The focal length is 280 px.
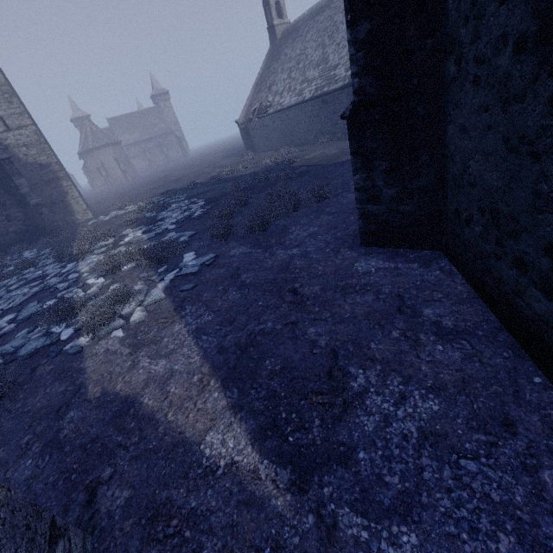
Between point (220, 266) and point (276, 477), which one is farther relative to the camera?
point (220, 266)

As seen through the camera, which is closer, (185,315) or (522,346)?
(522,346)

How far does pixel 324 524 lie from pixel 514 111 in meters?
3.36

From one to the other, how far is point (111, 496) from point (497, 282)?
427cm

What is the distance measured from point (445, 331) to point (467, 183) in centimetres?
165

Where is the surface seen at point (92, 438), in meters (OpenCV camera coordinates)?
(-2.11, 1.86, 3.17)

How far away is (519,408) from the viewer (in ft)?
7.21

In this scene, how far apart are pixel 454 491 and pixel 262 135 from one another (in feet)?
93.5

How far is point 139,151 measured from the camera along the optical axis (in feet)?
223

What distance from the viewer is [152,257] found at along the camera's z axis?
748 cm

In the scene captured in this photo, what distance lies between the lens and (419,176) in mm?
3924

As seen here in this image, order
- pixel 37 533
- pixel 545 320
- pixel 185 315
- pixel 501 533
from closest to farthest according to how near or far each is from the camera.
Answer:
pixel 501 533 → pixel 37 533 → pixel 545 320 → pixel 185 315

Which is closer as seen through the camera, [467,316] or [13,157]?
[467,316]

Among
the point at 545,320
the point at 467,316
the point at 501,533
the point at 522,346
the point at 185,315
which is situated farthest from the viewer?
the point at 185,315

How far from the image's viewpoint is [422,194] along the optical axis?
403cm

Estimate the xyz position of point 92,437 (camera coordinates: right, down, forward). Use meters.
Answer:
(-2.11, 1.85, 3.18)

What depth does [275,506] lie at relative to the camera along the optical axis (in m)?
2.11

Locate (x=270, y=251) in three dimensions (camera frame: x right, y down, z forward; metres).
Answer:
(-0.13, -0.57, 6.20)

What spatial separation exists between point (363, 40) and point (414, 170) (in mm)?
1759

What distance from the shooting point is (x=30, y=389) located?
14.2 ft

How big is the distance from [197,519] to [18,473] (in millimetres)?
2391

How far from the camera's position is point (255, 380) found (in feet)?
10.5

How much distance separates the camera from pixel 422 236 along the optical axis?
14.3 ft
